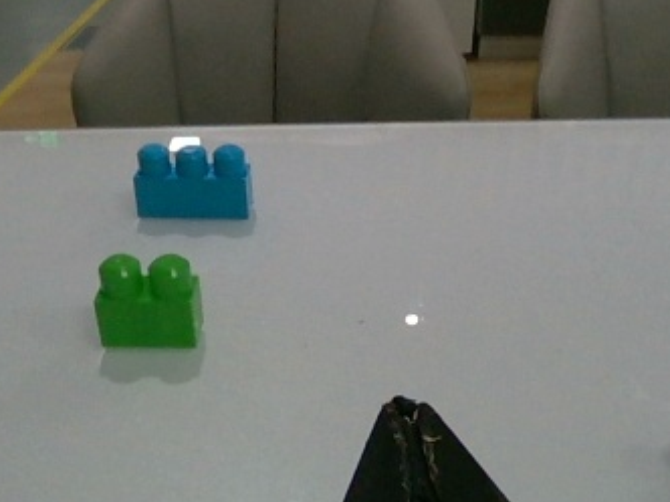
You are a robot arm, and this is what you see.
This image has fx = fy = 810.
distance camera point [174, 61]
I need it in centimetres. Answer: Roughly 102.0 centimetres from the viewpoint.
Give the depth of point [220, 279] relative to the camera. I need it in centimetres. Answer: Somewhere near 61.1 centimetres.
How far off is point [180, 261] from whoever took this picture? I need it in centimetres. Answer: Estimated at 51.6 centimetres.
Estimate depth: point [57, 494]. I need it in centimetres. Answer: 42.7 centimetres from the camera.
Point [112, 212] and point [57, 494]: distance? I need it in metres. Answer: I get 0.330 metres.
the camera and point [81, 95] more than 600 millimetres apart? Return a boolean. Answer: true
